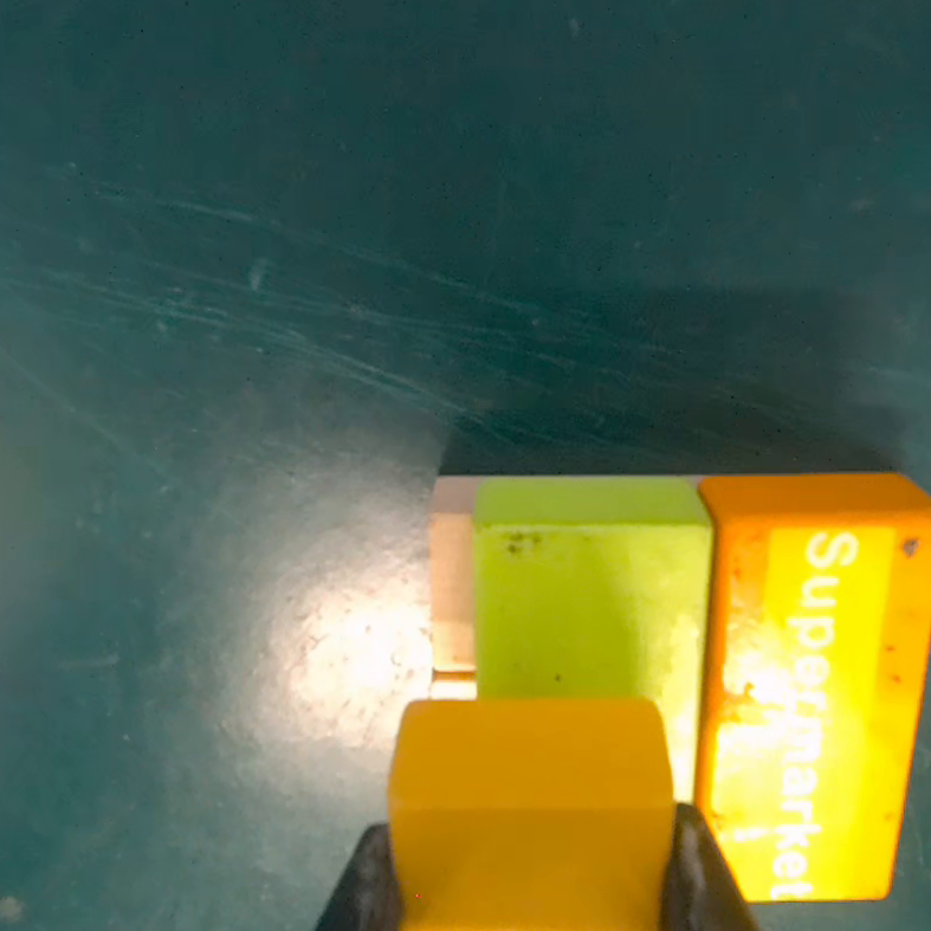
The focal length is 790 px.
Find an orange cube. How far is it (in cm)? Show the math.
Position in the image: (524, 782)
Opposite edges: (391, 860), (670, 855)
Size in the image = √((670 − 391)² + (860 − 855)²) = 279 px
True size ≈ 3.0 cm
Depth = focal length × true size ÷ size in the image = 790 × 3.0 ÷ 279 = 8.5 cm
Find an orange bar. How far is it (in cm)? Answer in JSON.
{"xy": [814, 681], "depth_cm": 10.5}
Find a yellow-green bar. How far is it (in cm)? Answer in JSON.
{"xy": [586, 596], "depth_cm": 10.2}
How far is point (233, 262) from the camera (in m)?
0.118
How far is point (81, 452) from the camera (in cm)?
12.6
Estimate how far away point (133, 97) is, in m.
0.111
